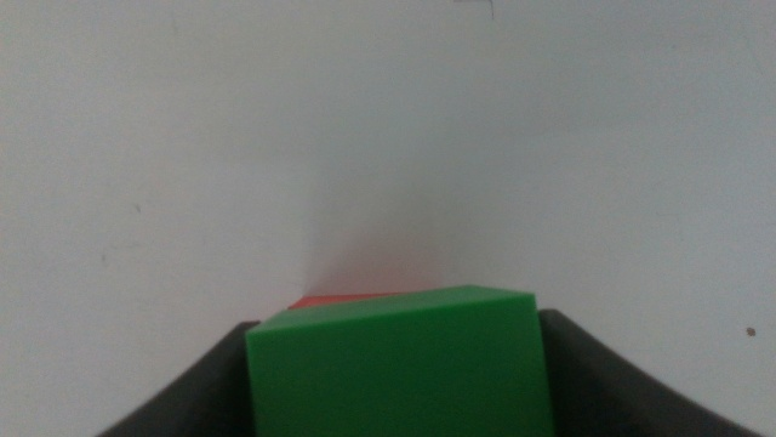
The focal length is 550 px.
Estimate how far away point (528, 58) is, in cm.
20.1
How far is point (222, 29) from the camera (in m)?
0.194
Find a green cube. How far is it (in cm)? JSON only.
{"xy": [408, 364], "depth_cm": 9.9}
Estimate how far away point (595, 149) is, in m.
0.200
